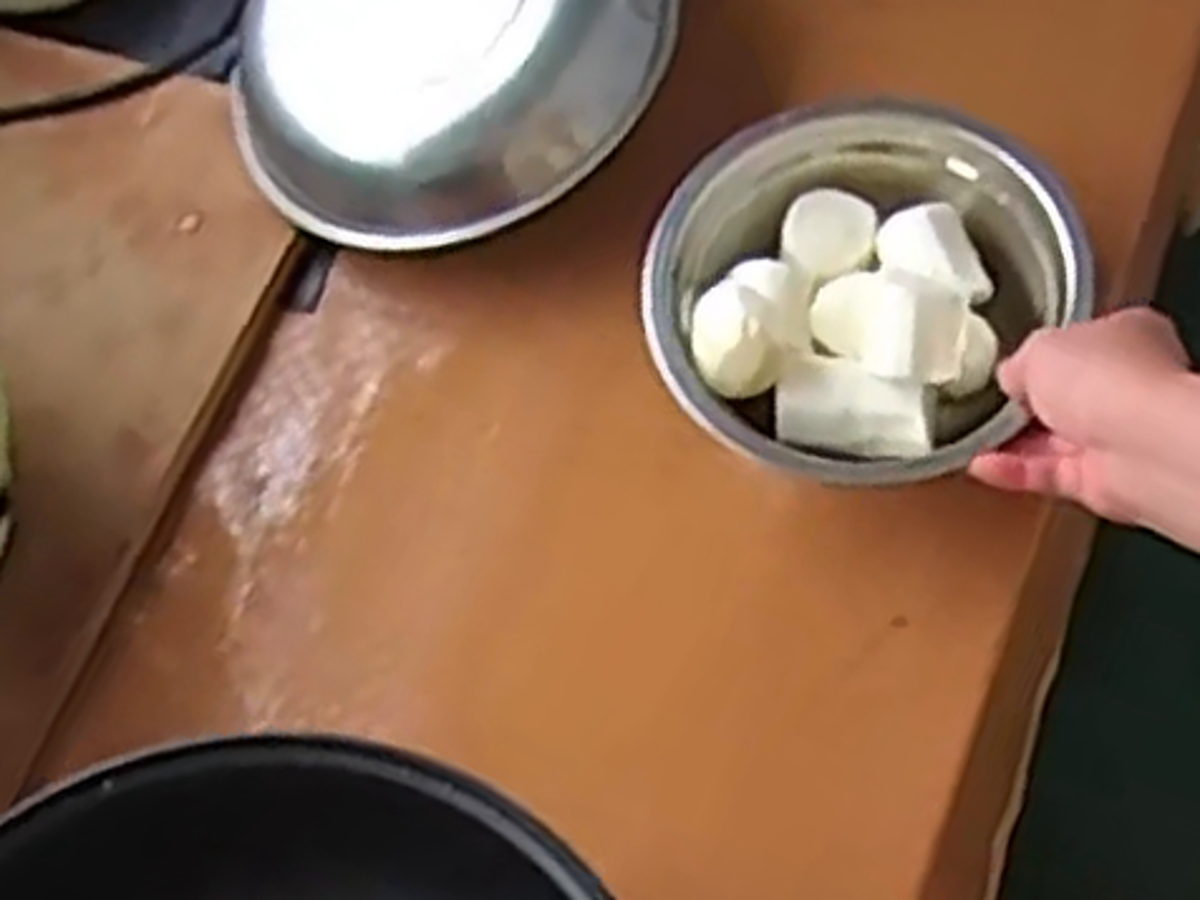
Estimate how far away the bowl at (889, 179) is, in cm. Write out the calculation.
Edges: (639, 293), (1096, 293)
True size ≈ 18.3 cm
Apparent size = 1096 - 639 = 457 px
Focal length ≈ 1710 px
Depth = focal length * true size / apparent size = 1710 * 18.3 / 457 = 68.5 cm
